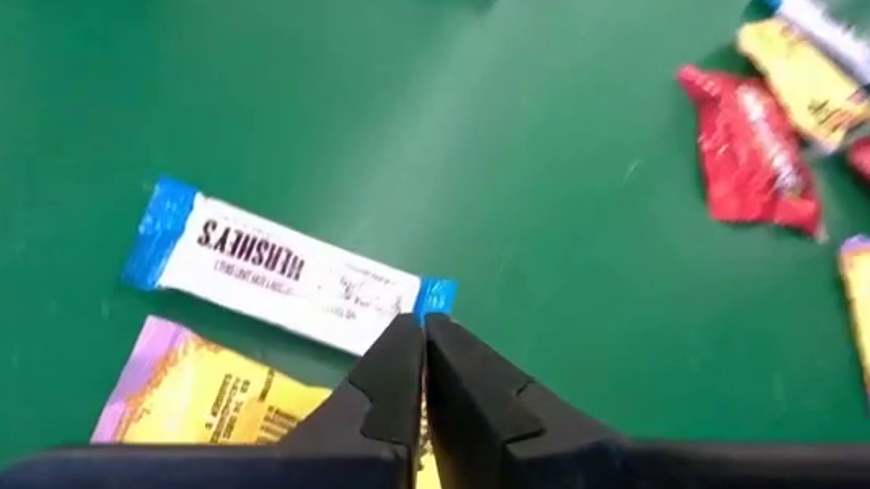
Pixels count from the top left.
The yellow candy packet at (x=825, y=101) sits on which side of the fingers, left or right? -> Right
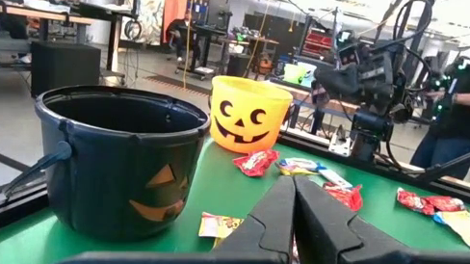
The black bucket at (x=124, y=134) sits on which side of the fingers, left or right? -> Left
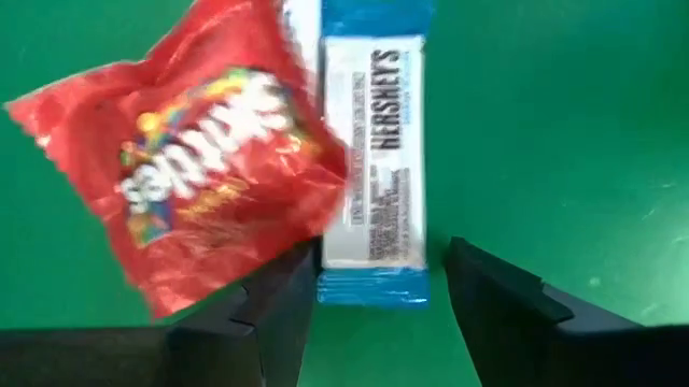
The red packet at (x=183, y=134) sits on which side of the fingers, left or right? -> Left
